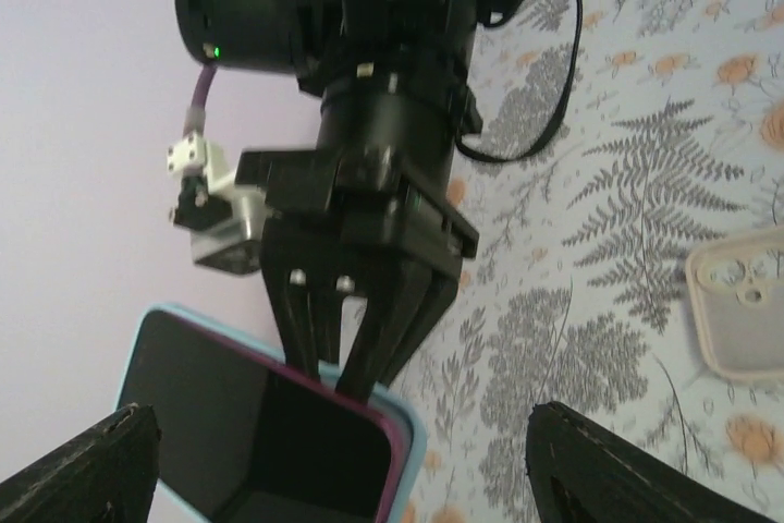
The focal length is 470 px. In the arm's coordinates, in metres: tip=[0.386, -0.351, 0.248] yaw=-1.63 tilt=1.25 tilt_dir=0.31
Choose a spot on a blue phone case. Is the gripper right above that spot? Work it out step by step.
Blue phone case: pixel (386, 402)
Going straight down, the gripper lands: below the image
Error right in the image ~ -0.042 m
Error up in the image ~ 0.033 m
Image right, in the arm's axes = (cos(yaw), sin(yaw)) = (cos(-1.63), sin(-1.63)) = (-0.059, -0.998)
Image up, in the arm's axes = (-sin(yaw), cos(yaw)) = (0.998, -0.059)
Move = error right * image right + error up * image up = -0.042 * (-0.059, -0.998) + 0.033 * (0.998, -0.059) = (0.035, 0.040) m
New position = tip + move = (0.386, -0.351) + (0.035, 0.040) = (0.421, -0.311) m
Distance to move = sqrt(0.035**2 + 0.040**2) = 0.053 m
Lined up (within 0.02 m)? 0.053 >= 0.02, so no
